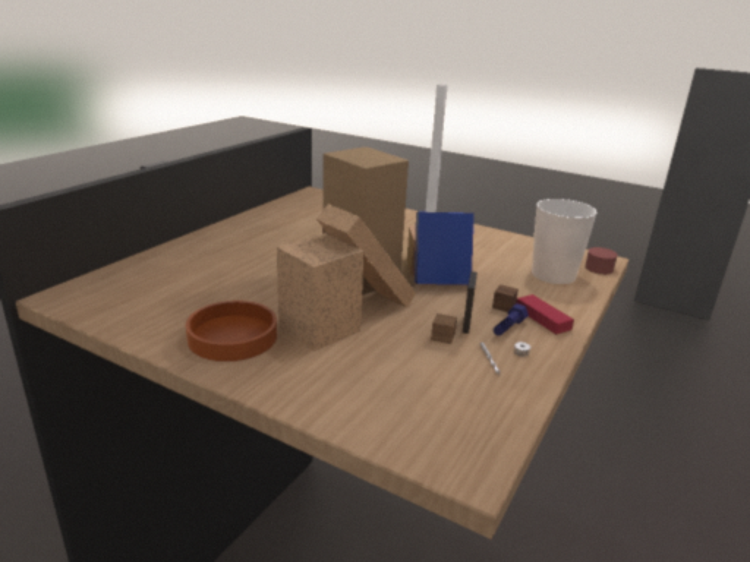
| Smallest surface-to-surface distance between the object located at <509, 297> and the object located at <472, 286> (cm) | 4.5 |
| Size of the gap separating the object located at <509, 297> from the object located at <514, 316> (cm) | 1.0 |
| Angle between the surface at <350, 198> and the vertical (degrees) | 0 |
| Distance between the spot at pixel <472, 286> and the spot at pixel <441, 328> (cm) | 7.3 |
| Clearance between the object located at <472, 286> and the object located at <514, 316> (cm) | 3.2 |
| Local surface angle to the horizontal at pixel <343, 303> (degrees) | 90 |
